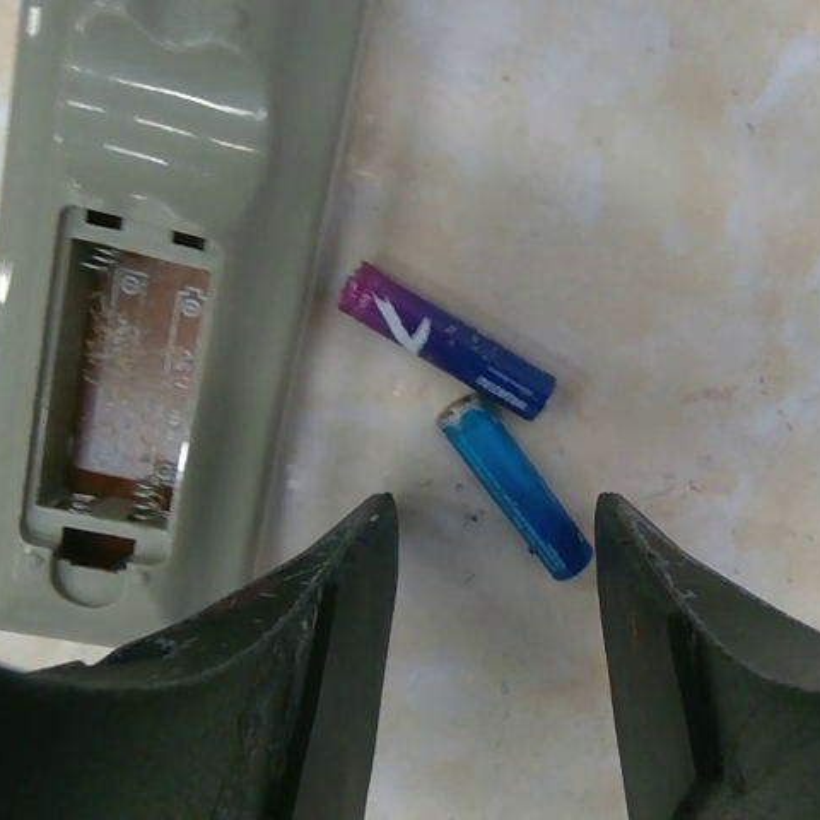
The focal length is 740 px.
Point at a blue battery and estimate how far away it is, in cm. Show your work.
Position in the image: (472, 427)
Opposite edges: (456, 403), (579, 571)
Span in pixels = √((579 - 456)² + (571 - 403)²) = 208 px
True span ≈ 4.3 cm
Distance from the camera = focal length × true span / span in pixels = 740 × 4.3 / 208 = 15.3 cm
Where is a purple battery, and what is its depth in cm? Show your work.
Position in the image: (381, 303)
Opposite edges: (348, 282), (546, 400)
Span in pixels = √((546 - 348)² + (400 - 282)²) = 230 px
True span ≈ 4.2 cm
Distance from the camera = focal length × true span / span in pixels = 740 × 4.2 / 230 = 13.5 cm
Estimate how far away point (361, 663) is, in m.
0.108
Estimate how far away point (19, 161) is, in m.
0.109
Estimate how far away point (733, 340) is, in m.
0.152
